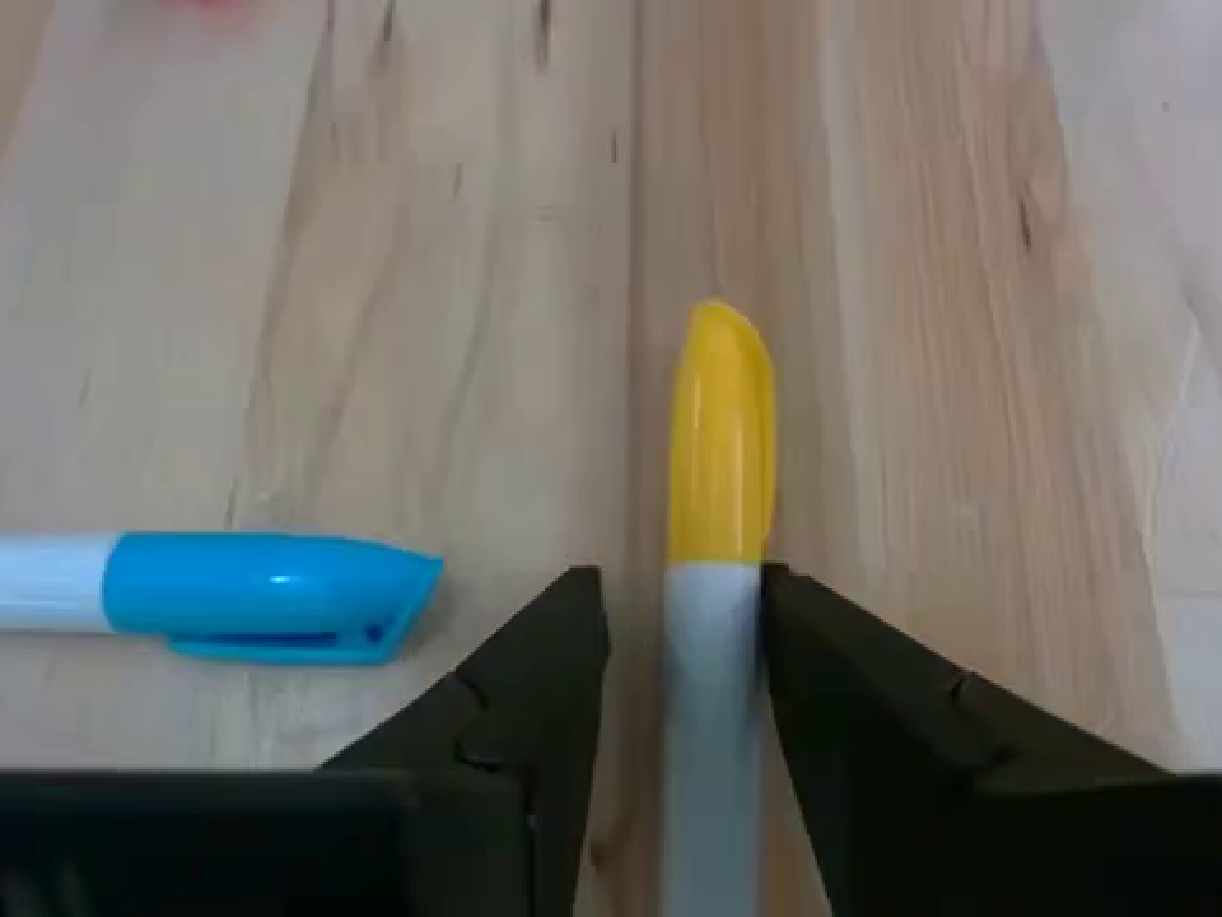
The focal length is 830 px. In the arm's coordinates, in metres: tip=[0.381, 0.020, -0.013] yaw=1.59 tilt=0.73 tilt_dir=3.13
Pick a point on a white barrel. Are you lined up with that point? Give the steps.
White barrel: at (714, 689)
Where the gripper would land, going straight down: (687, 610)
Error right in the image ~ 0.003 m
Error up in the image ~ -0.011 m
Image right, in the arm's axes = (cos(yaw), sin(yaw)) = (cos(1.59), sin(1.59)) = (-0.019, 1.000)
Image up, in the arm's axes = (-sin(yaw), cos(yaw)) = (-1.000, -0.019)
Move = error right * image right + error up * image up = 0.003 * (-0.019, 1.000) + (-0.011) * (-1.000, -0.019) = (0.011, 0.003) m
New position = tip + move = (0.381, 0.020) + (0.011, 0.003) = (0.392, 0.023) m
Length of the move = sqrt(0.011**2 + 0.003**2) = 0.011 m
Lined up (within 0.02 m)? 0.011 < 0.02, so yes
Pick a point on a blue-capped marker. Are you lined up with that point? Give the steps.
Blue-capped marker: at (263, 587)
Where the gripper would land, going straight down: (687, 610)
Error right in the image ~ -0.051 m
Error up in the image ~ 0.000 m
Image right, in the arm's axes = (cos(yaw), sin(yaw)) = (cos(1.59), sin(1.59)) = (-0.019, 1.000)
Image up, in the arm's axes = (-sin(yaw), cos(yaw)) = (-1.000, -0.019)
Move = error right * image right + error up * image up = -0.051 * (-0.019, 1.000) + 0.000 * (-1.000, -0.019) = (0.001, -0.051) m
New position = tip + move = (0.381, 0.020) + (0.001, -0.051) = (0.382, -0.031) m
Length of the move = sqrt(0.001**2 + (-0.051)**2) = 0.051 m
Lined up (within 0.02 m)? 0.051 >= 0.02, so no
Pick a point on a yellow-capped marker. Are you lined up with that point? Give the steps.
Yellow-capped marker: at (721, 436)
Where the gripper would land, going straight down: (687, 610)
Error right in the image ~ 0.004 m
Error up in the image ~ 0.020 m
Image right, in the arm's axes = (cos(yaw), sin(yaw)) = (cos(1.59), sin(1.59)) = (-0.019, 1.000)
Image up, in the arm's axes = (-sin(yaw), cos(yaw)) = (-1.000, -0.019)
Move = error right * image right + error up * image up = 0.004 * (-0.019, 1.000) + 0.020 * (-1.000, -0.019) = (-0.020, 0.004) m
New position = tip + move = (0.381, 0.020) + (-0.020, 0.004) = (0.361, 0.024) m
Length of the move = sqrt((-0.020)**2 + 0.004**2) = 0.02040 m
Lined up (within 0.02 m)? 0.02040 >= 0.02, so no
